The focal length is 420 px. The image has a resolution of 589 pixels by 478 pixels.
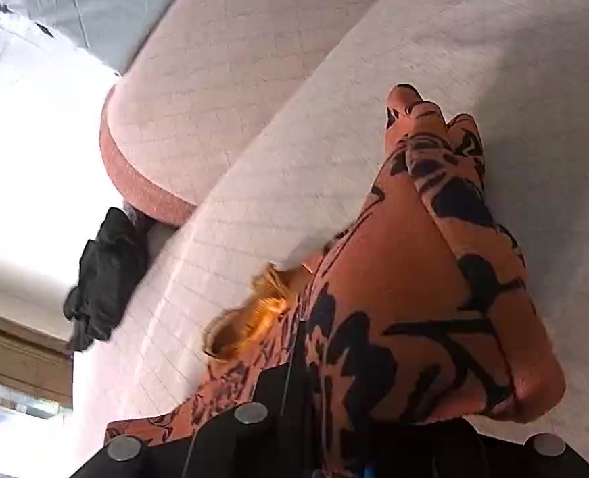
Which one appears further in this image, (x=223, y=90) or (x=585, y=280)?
(x=223, y=90)

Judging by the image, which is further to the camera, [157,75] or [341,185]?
[157,75]

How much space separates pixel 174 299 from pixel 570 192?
0.504m

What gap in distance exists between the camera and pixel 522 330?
74 mm

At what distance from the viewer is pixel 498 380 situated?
0.235 feet

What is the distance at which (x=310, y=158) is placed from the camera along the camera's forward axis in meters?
0.425

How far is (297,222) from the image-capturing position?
0.391 m

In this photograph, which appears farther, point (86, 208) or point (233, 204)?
point (86, 208)

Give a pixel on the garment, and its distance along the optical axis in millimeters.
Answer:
(431, 300), 82 millimeters

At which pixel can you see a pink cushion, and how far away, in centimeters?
(201, 84), 55.3 centimeters

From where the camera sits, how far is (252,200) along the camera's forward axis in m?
0.488

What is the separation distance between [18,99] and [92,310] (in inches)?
20.55

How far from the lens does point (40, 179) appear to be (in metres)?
0.920

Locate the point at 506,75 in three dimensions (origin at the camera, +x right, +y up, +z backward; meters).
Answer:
(0.151, 0.117, -0.254)

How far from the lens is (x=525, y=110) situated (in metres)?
0.232

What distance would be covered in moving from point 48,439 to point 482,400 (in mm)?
1351

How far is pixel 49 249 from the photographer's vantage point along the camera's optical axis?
1.075 meters

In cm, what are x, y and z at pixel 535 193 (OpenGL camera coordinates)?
(13.8, 2.5, -21.0)

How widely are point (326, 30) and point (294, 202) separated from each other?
0.256 meters
